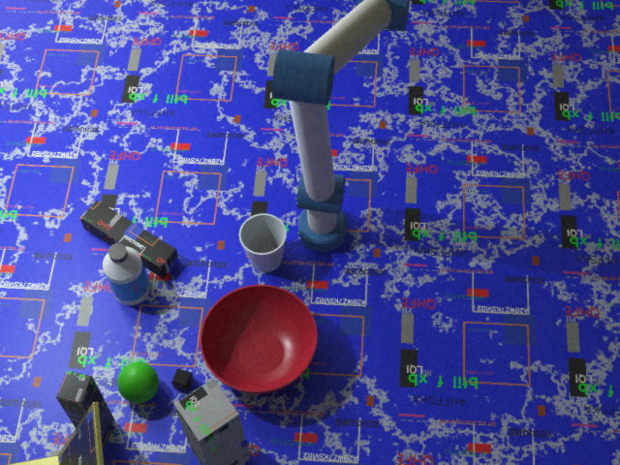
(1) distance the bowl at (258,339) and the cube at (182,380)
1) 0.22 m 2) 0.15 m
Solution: 2)
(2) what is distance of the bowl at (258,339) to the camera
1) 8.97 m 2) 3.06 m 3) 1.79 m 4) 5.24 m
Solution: 3)
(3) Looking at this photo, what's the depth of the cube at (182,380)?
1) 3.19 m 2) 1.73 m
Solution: 2)
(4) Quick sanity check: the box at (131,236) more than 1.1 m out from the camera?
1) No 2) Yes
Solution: 2)
